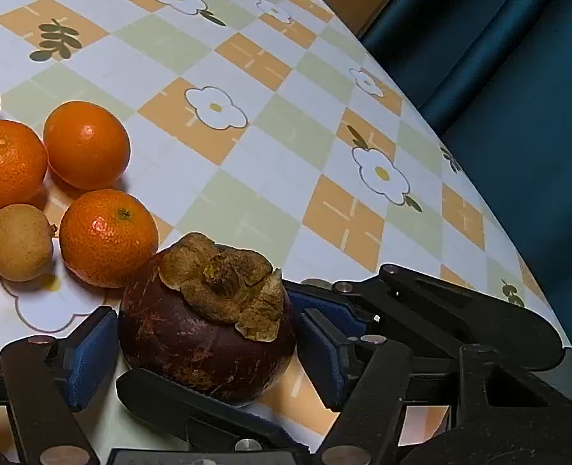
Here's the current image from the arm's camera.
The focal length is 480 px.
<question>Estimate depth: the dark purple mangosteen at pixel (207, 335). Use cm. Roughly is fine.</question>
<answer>13cm.</answer>
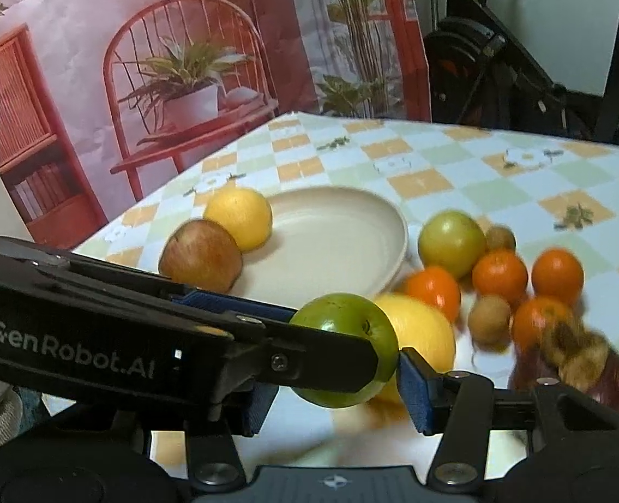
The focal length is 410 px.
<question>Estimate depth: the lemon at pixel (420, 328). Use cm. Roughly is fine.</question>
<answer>19cm.</answer>
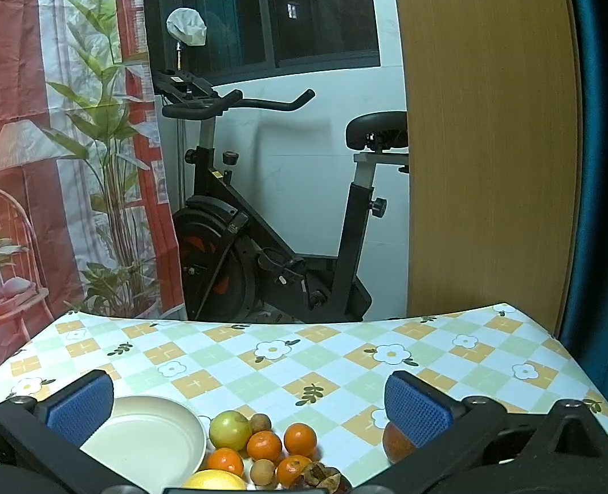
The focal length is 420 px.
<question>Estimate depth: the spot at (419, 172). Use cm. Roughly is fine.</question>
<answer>74cm.</answer>
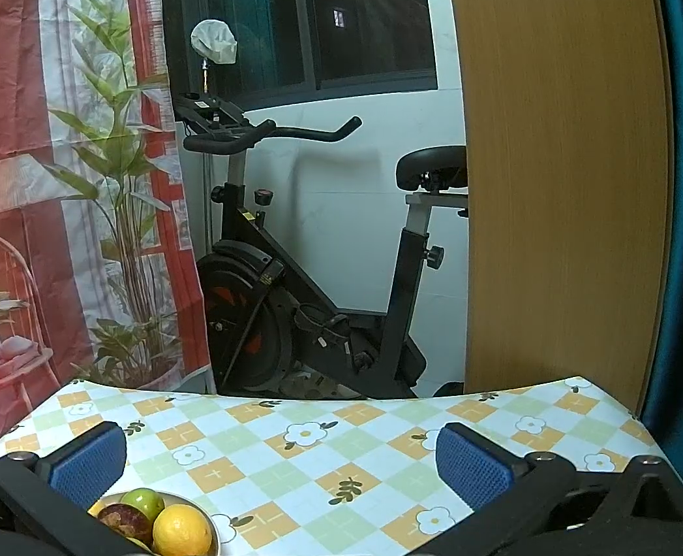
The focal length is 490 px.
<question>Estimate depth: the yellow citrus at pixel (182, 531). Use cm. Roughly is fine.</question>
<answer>38cm.</answer>
